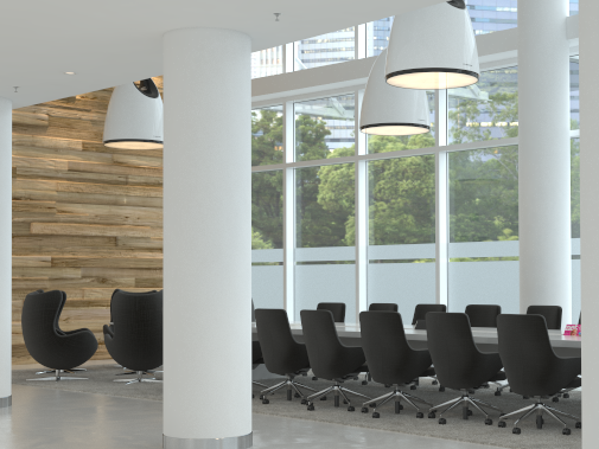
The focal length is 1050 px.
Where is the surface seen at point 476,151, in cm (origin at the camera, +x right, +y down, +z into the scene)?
(252, -105, 1487)

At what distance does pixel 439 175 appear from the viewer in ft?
49.7

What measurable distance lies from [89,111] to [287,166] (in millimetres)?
3276

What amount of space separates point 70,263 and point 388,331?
8.73 metres

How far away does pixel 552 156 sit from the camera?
42.6 feet

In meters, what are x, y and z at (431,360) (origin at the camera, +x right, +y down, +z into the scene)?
(1.20, 1.24, 9.47)

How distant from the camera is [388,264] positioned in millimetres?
15992

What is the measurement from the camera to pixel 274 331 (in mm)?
10560

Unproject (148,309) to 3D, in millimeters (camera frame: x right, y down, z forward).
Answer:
(-1801, 1031, 12802)

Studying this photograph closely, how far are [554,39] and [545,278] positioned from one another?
3006 millimetres

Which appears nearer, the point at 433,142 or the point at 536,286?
the point at 536,286

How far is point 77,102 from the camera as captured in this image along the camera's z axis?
17117 mm

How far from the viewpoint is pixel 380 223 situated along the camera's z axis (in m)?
16.2

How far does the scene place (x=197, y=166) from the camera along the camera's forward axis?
305 inches

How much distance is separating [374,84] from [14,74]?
180 inches

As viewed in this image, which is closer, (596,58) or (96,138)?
(596,58)

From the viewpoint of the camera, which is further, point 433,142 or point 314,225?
point 314,225

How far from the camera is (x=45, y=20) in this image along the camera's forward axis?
25.2 ft

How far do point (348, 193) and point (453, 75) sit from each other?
24.0 ft

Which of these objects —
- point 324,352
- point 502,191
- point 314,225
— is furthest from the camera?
point 314,225

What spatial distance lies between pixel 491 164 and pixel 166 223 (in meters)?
7.75

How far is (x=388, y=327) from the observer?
9.33 meters

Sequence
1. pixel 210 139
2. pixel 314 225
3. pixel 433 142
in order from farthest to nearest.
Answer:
1. pixel 314 225
2. pixel 433 142
3. pixel 210 139
